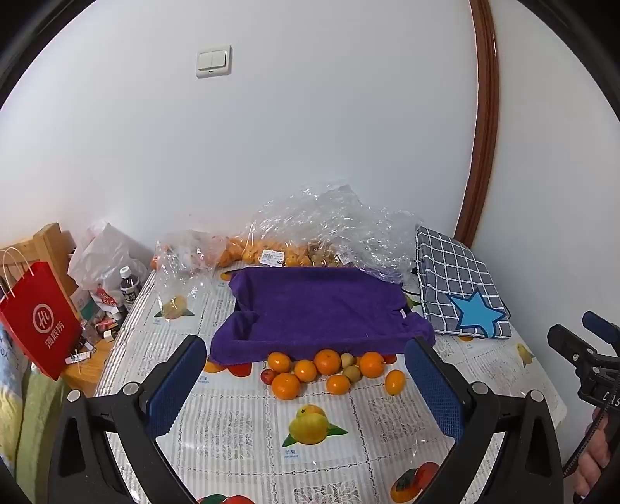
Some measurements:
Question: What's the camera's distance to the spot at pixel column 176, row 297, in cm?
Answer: 43.3 centimetres, roughly.

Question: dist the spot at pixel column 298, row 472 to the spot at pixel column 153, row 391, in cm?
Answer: Estimated: 26.0 centimetres.

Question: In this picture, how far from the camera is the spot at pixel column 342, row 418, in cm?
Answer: Its depth is about 28.2 centimetres.

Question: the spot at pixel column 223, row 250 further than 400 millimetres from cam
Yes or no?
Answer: yes

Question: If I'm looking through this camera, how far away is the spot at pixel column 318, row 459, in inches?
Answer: Close to 9.0 inches.

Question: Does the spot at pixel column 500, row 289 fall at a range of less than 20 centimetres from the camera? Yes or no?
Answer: no

